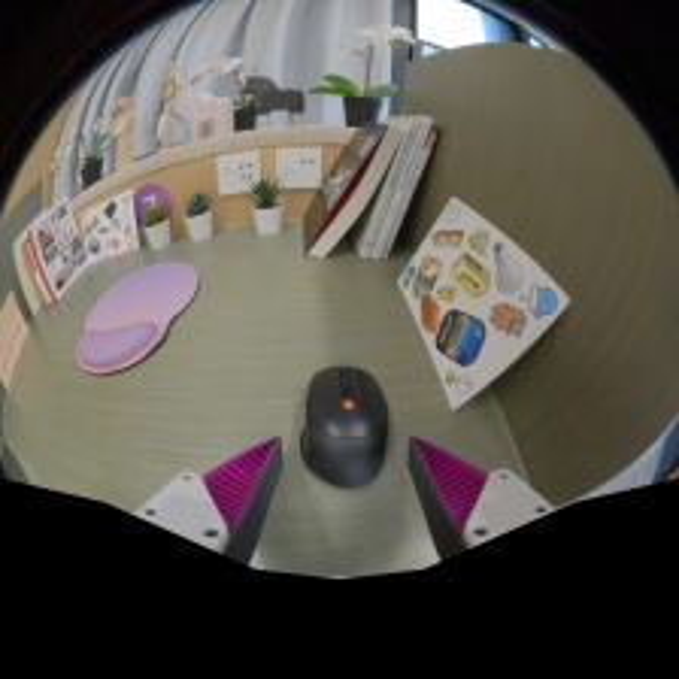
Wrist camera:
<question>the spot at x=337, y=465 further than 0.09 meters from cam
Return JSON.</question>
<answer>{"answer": true}</answer>
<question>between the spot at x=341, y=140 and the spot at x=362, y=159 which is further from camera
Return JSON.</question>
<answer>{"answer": "spot at x=341, y=140"}</answer>
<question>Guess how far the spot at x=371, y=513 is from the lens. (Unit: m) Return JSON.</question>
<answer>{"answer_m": 0.167}</answer>
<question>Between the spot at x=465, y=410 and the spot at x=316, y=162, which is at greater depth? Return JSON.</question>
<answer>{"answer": "spot at x=316, y=162"}</answer>
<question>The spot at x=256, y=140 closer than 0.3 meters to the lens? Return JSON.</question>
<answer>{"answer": false}</answer>
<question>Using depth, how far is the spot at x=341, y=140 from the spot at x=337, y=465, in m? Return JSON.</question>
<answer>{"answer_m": 0.527}</answer>
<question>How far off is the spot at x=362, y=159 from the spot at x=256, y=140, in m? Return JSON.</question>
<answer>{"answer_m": 0.237}</answer>
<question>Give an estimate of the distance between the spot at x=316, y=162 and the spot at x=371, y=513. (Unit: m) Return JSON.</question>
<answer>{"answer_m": 0.547}</answer>
